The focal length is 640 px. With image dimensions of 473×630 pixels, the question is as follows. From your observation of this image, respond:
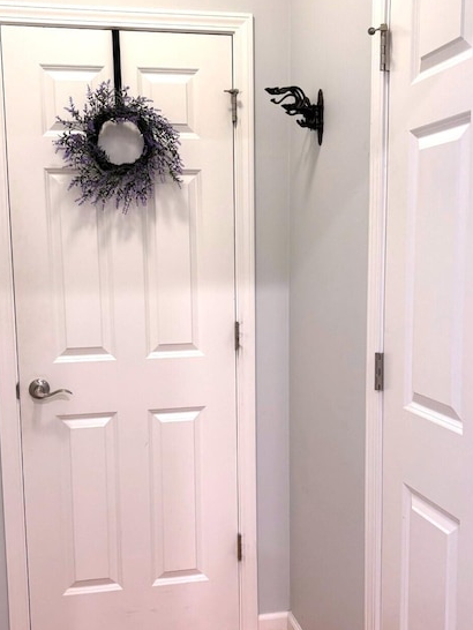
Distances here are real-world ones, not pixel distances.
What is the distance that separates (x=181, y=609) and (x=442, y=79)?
6.45 feet

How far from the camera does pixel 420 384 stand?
1.45m

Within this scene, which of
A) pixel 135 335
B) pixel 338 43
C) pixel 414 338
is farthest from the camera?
pixel 135 335

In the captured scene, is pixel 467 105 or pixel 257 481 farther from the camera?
pixel 257 481

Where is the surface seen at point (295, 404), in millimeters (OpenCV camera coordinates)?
(213, 321, 2295)

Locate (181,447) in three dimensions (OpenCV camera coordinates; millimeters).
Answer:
(-198, 477, 2297)

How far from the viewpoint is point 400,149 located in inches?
59.7

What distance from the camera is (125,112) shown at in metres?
2.09

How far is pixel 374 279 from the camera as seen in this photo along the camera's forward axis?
1.64 m

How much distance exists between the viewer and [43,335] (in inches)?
84.9

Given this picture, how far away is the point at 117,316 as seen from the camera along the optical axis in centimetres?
220

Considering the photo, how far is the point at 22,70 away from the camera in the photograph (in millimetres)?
2071

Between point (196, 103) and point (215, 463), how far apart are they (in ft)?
4.16

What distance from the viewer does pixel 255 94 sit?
7.35 ft

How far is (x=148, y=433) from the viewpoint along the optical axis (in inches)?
89.3

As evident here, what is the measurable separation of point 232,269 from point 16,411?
0.89 meters

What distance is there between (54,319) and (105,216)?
387mm

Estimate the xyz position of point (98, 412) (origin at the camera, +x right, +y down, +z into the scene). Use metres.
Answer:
(-0.48, 0.34, 2.22)

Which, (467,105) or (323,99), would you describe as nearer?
(467,105)

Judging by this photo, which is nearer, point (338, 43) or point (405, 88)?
point (405, 88)

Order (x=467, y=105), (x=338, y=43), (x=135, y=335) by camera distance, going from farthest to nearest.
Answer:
1. (x=135, y=335)
2. (x=338, y=43)
3. (x=467, y=105)

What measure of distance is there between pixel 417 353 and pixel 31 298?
129 cm

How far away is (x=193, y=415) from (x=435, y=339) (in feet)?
3.70
